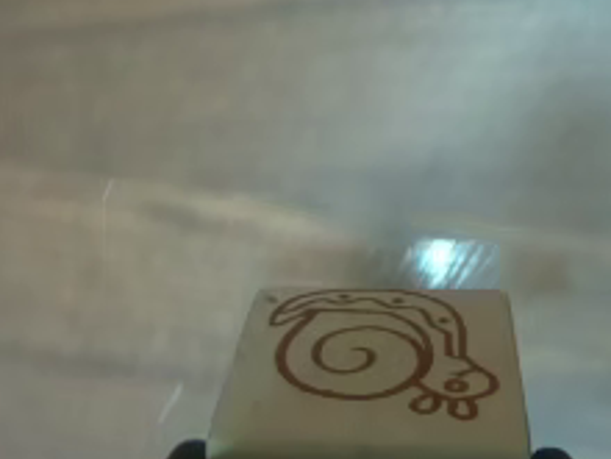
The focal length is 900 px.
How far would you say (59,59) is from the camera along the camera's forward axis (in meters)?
0.38

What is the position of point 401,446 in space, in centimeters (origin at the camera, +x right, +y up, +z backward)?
(0.9, -2.0, -8.3)

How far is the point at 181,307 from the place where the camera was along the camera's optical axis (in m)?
0.38

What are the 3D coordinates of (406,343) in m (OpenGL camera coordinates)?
(0.011, -0.012, -0.097)

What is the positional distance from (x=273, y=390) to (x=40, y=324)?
329mm

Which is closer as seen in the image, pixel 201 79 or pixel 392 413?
pixel 392 413

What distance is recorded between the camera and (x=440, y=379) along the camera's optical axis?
0.299ft

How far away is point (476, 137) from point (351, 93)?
52mm

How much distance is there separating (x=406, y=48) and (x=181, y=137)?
99 mm

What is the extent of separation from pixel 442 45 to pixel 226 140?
95 millimetres

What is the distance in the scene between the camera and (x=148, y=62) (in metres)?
0.37

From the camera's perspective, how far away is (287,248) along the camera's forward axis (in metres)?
0.36

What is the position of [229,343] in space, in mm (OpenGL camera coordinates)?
(-30, -46, -376)

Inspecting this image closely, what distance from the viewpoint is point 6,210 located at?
39.9 centimetres

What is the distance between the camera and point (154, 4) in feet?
1.21

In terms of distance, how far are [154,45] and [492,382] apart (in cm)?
30.5

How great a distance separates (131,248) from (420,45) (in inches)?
5.74

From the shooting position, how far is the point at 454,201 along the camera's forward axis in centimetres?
34.2

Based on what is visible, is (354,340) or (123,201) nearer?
(354,340)

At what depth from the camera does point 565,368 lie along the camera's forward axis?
0.34 m
